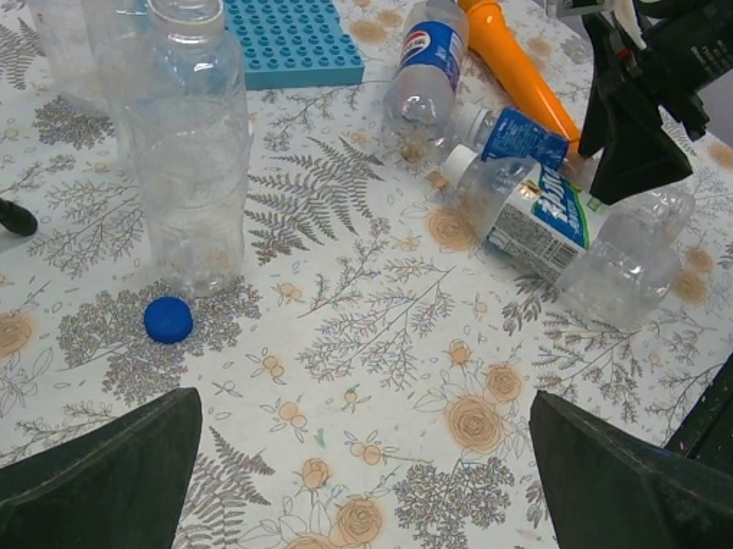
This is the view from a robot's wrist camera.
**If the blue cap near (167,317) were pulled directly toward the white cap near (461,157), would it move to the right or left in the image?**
Right.

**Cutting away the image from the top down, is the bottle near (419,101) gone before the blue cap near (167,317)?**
Yes.

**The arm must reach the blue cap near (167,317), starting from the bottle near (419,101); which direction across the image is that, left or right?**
Left.

